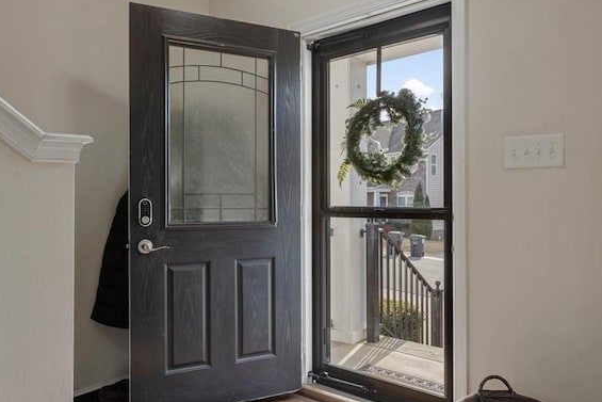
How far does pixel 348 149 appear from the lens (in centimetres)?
239

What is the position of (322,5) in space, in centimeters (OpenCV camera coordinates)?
(12, -106, 240)

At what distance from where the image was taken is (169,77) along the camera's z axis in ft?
7.23

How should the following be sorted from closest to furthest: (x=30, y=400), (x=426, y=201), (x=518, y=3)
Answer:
1. (x=30, y=400)
2. (x=518, y=3)
3. (x=426, y=201)

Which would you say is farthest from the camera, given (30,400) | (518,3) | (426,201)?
(426,201)

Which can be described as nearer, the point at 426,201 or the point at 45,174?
the point at 45,174

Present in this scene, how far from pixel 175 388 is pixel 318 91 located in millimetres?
1782

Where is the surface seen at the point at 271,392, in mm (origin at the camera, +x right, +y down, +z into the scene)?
(-159, 1025, 2342)

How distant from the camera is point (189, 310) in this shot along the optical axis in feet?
7.19

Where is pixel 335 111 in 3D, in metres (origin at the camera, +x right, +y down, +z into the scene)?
(0.20, -0.53, 2.60)

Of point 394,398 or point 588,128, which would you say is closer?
point 588,128

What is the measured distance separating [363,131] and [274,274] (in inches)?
35.8

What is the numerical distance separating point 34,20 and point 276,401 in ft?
7.66

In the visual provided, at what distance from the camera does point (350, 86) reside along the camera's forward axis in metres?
2.55

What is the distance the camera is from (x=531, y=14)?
5.62 ft

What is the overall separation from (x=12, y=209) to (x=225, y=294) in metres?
1.12

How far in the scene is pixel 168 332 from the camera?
2.15 metres

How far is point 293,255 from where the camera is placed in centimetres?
246

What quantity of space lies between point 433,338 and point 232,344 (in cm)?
103

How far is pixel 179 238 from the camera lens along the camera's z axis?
2180 millimetres

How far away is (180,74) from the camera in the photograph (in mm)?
2237

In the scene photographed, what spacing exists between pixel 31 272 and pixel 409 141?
5.51ft

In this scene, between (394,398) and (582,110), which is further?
(394,398)
